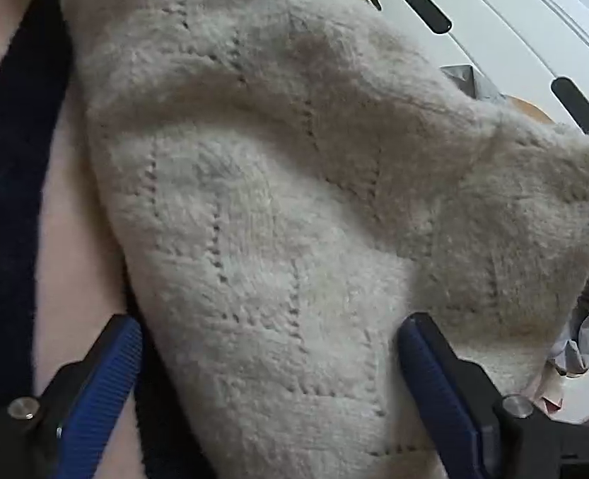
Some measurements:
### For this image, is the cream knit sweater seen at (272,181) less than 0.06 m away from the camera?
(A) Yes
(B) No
(B) No

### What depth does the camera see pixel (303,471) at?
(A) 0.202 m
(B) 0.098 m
(B) 0.098 m

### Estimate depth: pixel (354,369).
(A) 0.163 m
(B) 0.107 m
(B) 0.107 m

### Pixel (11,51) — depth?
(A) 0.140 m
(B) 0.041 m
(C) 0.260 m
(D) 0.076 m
(A) 0.140 m

